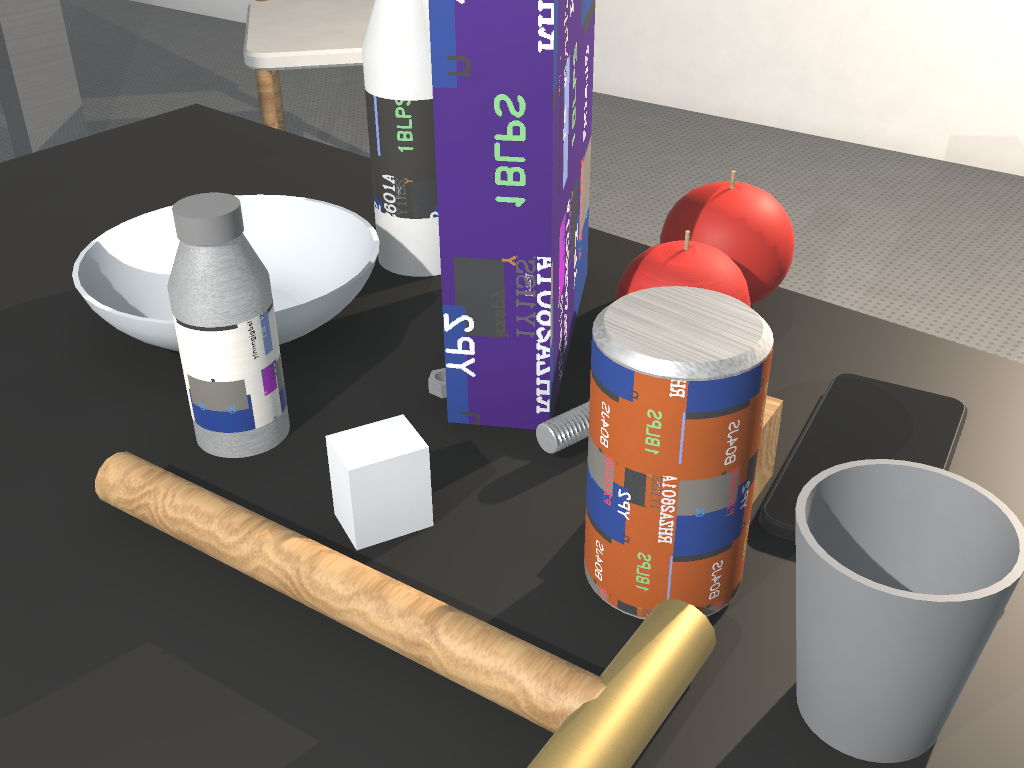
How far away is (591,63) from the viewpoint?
631mm

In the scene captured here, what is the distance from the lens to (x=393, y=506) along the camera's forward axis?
1.590ft

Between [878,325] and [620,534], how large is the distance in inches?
11.82

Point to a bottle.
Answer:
(226, 330)

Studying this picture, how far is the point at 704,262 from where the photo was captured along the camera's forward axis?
579mm

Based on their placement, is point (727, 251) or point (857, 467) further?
point (727, 251)

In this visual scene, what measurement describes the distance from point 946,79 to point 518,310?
7.941 ft

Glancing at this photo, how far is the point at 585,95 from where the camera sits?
24.05 inches

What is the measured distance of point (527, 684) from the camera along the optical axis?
0.391m

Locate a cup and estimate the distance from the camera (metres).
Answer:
[884, 637], 0.349 metres

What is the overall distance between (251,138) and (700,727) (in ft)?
2.274

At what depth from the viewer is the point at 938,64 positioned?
261.2 centimetres

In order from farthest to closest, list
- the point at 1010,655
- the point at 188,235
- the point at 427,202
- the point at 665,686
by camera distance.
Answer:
the point at 427,202 > the point at 188,235 > the point at 1010,655 > the point at 665,686

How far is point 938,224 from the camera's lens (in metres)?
2.382

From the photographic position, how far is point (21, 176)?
0.869m

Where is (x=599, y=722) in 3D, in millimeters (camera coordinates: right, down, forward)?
(29, 113, 371)

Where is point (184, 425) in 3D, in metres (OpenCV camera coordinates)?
(-0.168, 0.021, 0.571)

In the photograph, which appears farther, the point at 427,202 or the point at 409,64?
the point at 427,202

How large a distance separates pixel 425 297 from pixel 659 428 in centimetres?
32.1
